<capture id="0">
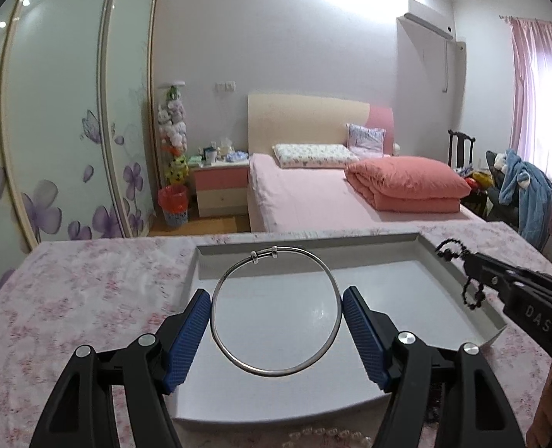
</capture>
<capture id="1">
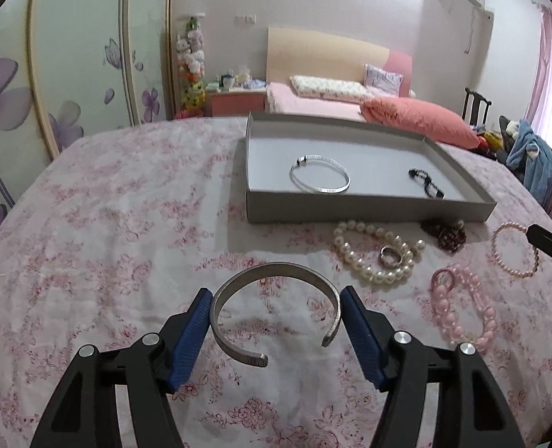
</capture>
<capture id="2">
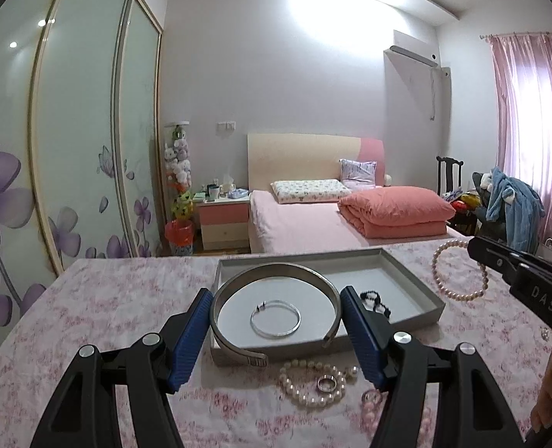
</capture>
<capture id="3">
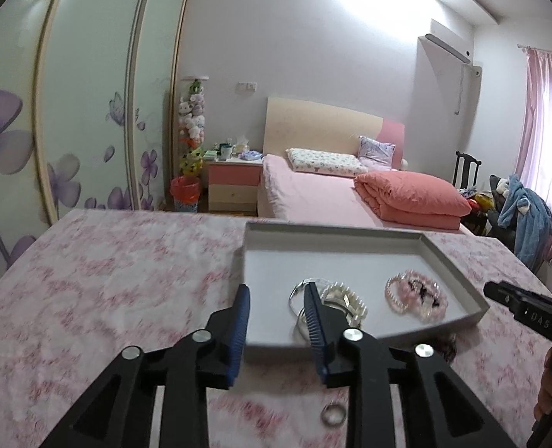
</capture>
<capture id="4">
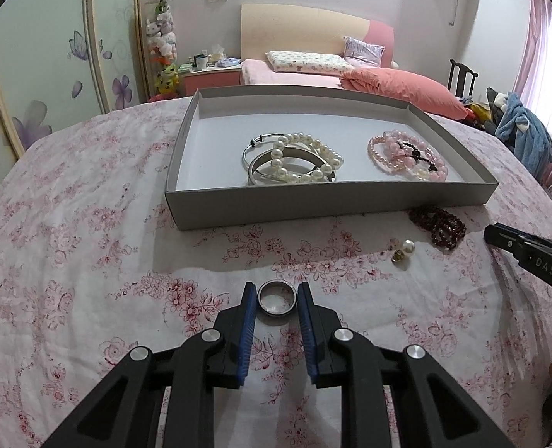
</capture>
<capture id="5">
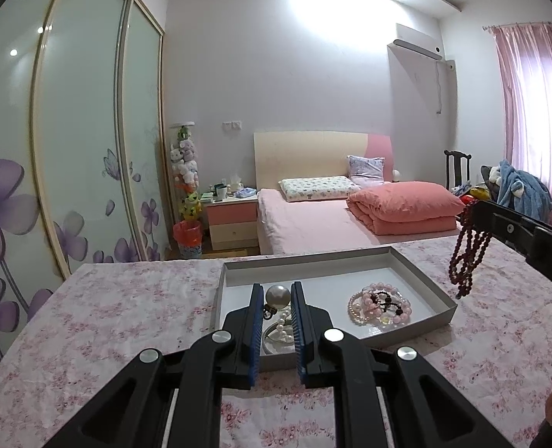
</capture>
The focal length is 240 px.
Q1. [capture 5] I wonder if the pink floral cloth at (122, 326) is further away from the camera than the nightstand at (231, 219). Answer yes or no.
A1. No

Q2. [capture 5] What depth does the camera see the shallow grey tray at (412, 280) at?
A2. 1.2 ft

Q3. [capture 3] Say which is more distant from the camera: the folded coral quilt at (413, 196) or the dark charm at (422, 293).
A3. The folded coral quilt

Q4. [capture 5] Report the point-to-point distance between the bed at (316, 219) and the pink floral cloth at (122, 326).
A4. 4.5 ft

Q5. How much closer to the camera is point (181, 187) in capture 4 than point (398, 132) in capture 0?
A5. 6.8 ft

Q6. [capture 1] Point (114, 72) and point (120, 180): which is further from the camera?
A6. Point (114, 72)

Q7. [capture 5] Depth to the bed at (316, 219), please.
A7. 5.1 ft

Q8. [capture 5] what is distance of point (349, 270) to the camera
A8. 1.4 ft

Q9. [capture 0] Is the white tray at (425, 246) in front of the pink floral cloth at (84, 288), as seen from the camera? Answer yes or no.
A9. No

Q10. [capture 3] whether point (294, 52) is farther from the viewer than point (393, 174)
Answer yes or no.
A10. Yes

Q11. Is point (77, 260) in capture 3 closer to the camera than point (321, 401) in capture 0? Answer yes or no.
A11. No

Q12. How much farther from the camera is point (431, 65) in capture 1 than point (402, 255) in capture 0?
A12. 4.8 ft

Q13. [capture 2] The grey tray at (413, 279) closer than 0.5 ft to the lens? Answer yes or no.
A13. No

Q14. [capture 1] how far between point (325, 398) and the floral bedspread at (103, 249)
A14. 0.7 ft

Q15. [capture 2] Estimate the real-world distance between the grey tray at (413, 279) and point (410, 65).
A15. 10.3 ft

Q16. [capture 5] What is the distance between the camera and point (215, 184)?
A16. 7.5 ft

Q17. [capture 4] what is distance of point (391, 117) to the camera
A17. 1.0 ft

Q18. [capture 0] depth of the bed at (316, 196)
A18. 4.4 ft

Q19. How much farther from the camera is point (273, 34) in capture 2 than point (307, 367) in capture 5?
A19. 5.9 ft

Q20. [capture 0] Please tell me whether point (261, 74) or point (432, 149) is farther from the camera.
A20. Point (432, 149)

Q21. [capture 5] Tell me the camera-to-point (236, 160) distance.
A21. 7.3 ft

